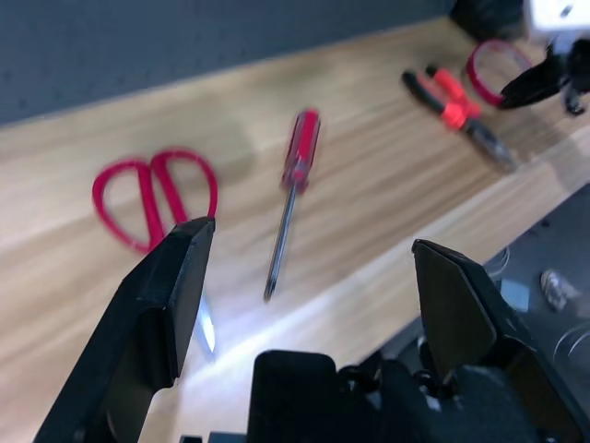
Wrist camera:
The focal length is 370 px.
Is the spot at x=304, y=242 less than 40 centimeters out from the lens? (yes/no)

yes

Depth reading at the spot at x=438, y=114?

38.2 centimeters

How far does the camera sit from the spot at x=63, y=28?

24.0 centimeters

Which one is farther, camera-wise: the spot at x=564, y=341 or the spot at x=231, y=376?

the spot at x=564, y=341

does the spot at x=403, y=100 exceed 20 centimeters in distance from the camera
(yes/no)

yes

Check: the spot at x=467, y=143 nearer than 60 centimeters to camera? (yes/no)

yes

